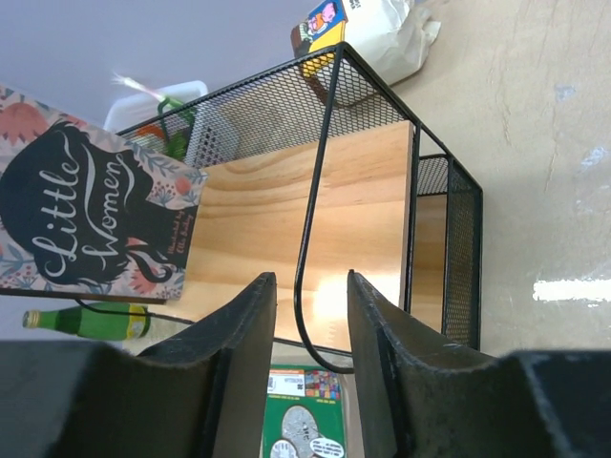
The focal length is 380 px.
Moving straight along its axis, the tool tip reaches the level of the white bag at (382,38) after 31.4 centimeters.
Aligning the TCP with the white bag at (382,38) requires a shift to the right.
